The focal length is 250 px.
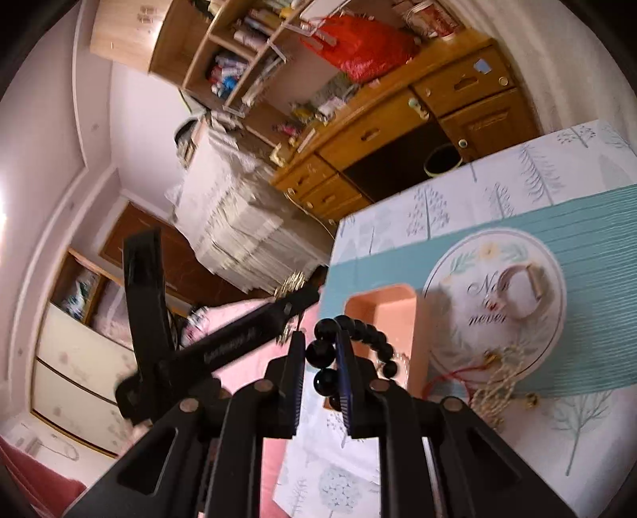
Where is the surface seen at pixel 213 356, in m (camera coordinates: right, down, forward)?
(-0.062, 0.048, 0.128)

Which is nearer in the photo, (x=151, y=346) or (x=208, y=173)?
(x=151, y=346)

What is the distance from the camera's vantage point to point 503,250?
0.243 meters

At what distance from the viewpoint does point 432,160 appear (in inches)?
41.15

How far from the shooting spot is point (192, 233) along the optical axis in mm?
2063

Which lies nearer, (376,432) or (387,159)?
(376,432)

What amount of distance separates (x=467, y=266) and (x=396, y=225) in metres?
0.173

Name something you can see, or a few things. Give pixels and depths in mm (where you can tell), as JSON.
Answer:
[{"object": "black bead bracelet", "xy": [321, 354]}, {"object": "red cord bangle", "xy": [445, 378]}, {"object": "pale wristband", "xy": [522, 290], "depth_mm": 206}]

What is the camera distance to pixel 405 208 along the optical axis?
42.5 centimetres

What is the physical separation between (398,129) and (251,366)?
41.06 inches

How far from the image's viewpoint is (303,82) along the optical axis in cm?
105.6

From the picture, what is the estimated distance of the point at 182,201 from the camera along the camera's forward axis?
5.895ft

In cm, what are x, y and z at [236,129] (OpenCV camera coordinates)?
(-46.3, -80.9, 112.7)

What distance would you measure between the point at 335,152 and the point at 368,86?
33.6 cm

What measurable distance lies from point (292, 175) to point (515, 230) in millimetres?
1019

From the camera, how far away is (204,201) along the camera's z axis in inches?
61.59

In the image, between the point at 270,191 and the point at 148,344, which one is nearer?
the point at 148,344

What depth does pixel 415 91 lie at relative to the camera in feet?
1.864
